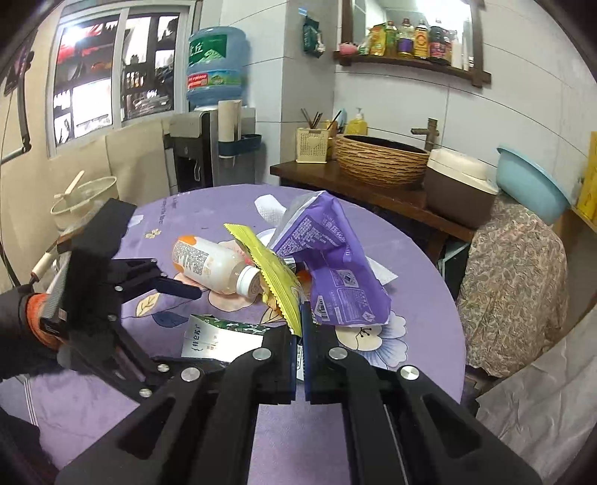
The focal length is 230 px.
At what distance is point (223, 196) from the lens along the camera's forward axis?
58.7 centimetres

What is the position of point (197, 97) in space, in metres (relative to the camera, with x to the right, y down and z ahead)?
(-0.449, -0.673, 0.765)

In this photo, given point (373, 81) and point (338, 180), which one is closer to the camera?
point (338, 180)

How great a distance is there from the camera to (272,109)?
0.838 m

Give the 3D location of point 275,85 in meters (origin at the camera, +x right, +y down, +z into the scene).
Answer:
(-0.100, -0.687, 0.768)

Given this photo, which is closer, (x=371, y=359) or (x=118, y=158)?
(x=371, y=359)

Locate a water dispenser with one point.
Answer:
(213, 112)

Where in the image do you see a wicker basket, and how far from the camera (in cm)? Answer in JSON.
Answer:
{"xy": [377, 160], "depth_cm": 66.5}

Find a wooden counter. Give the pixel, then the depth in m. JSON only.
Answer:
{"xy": [373, 194], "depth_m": 0.679}

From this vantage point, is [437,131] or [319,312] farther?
[437,131]

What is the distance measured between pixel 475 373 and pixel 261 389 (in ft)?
3.637

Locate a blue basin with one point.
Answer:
[530, 183]

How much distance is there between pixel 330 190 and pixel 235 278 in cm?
60.7

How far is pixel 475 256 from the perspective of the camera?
0.522 metres

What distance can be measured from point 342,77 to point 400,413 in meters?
1.322

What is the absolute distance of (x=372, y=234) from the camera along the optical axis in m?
0.455

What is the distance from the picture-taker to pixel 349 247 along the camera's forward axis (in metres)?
0.203

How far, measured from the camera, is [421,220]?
61.1cm

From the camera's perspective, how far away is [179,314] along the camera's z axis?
0.266 metres

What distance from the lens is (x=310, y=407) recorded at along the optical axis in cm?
18.4

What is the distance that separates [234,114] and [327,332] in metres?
0.873
